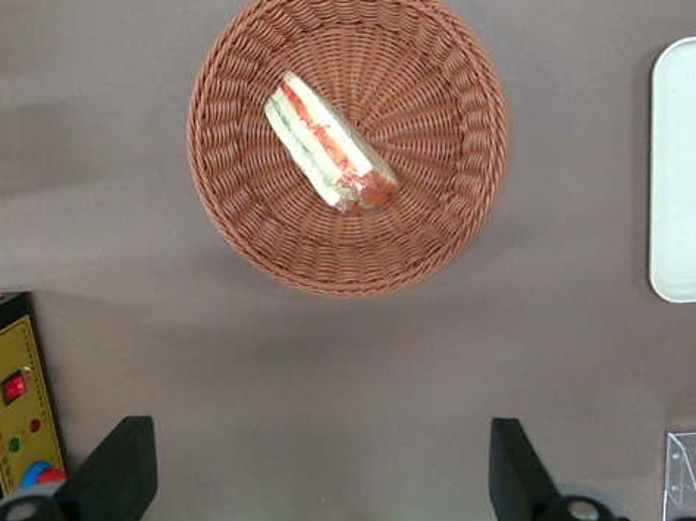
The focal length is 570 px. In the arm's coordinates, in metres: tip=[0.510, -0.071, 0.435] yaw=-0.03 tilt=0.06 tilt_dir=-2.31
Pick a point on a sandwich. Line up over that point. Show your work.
Sandwich: pixel (329, 148)
Where the gripper would land: (370, 209)
Error right in the image ≈ -0.031 m
Error up in the image ≈ 0.065 m
Image right, in the arm's axes = (cos(yaw), sin(yaw)) = (cos(-0.03), sin(-0.03)) = (1.000, -0.030)
Image up, in the arm's axes = (-sin(yaw), cos(yaw)) = (0.030, 1.000)
Move = error right × image right + error up × image up = -0.031 × (1.000, -0.030) + 0.065 × (0.030, 1.000) = (-0.029, 0.066) m
Target = tip + move = (0.510, -0.071) + (-0.029, 0.066) = (0.481, -0.005) m
Distance to move = √((-0.029)² + 0.066²) = 0.072 m
Lined up before the move (within 0.02 m)? 0.072 ≥ 0.02, so no
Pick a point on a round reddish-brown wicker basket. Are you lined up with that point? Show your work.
Round reddish-brown wicker basket: pixel (235, 222)
Where the gripper would land: (370, 209)
Error right in the image ≈ -0.130 m
Error up in the image ≈ -0.007 m
Image right, in the arm's axes = (cos(yaw), sin(yaw)) = (cos(-0.03), sin(-0.03)) = (1.000, -0.030)
Image up, in the arm's axes = (-sin(yaw), cos(yaw)) = (0.030, 1.000)
Move = error right × image right + error up × image up = -0.130 × (1.000, -0.030) + (-0.007) × (0.030, 1.000) = (-0.130, -0.003) m
Target = tip + move = (0.510, -0.071) + (-0.130, -0.003) = (0.380, -0.074) m
Distance to move = √((-0.130)² + (-0.003)²) = 0.130 m
Lined up (within 0.02 m)? 0.130 ≥ 0.02, so no
